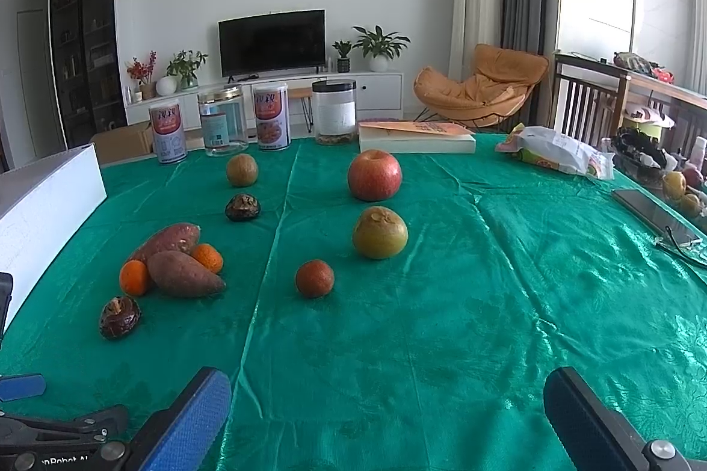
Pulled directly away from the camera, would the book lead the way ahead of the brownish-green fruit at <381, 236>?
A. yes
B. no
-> A
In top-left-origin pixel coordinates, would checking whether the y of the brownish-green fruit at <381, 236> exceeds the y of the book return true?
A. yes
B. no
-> A
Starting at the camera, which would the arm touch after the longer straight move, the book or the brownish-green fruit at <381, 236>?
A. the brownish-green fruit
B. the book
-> B
